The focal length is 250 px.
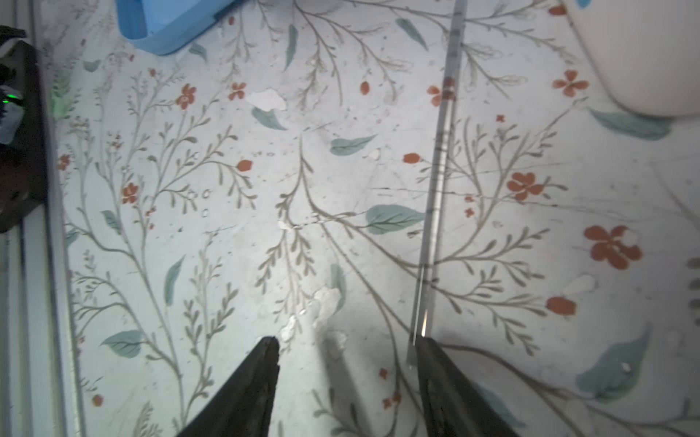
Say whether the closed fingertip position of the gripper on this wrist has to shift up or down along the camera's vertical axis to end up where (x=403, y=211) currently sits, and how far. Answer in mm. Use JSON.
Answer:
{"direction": "up", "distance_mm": 51}

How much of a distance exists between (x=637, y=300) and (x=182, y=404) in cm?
20.7

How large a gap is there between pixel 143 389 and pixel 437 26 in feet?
0.828

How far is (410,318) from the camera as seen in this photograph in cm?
10.8

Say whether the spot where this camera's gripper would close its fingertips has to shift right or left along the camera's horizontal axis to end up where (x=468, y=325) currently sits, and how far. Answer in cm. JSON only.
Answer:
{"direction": "right", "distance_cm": 5.1}

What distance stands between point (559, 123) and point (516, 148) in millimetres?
20

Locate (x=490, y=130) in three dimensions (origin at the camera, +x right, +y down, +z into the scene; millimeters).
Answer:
(68, -36, 116)

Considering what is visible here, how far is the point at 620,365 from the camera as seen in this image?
0.086m

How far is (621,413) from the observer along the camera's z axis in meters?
0.084

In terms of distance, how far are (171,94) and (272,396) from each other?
0.207m

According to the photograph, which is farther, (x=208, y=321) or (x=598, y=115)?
(x=208, y=321)

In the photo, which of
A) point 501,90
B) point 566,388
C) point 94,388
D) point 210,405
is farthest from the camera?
point 94,388

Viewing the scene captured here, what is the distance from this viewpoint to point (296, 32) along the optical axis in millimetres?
165

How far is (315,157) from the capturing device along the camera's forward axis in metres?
0.139

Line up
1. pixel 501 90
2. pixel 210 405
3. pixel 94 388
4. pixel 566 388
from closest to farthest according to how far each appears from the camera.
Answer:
pixel 210 405 → pixel 566 388 → pixel 501 90 → pixel 94 388

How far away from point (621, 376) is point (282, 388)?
133 mm

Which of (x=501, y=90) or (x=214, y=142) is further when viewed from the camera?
(x=214, y=142)

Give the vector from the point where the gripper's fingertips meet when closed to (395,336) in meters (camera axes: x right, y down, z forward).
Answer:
(0.022, 0.001, 0.014)

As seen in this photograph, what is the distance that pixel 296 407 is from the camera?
0.113m

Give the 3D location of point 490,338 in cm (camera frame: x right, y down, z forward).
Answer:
(5.7, 4.7, 9.8)

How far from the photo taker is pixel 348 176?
13.1cm

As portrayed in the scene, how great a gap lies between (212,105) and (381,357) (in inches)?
7.16

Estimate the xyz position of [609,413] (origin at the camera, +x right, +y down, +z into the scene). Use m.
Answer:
(0.090, 0.065, 0.084)

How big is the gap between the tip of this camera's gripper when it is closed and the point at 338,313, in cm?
2.4

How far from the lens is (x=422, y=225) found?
115 millimetres

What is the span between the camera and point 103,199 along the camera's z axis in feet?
0.599

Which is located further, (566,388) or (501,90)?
(501,90)
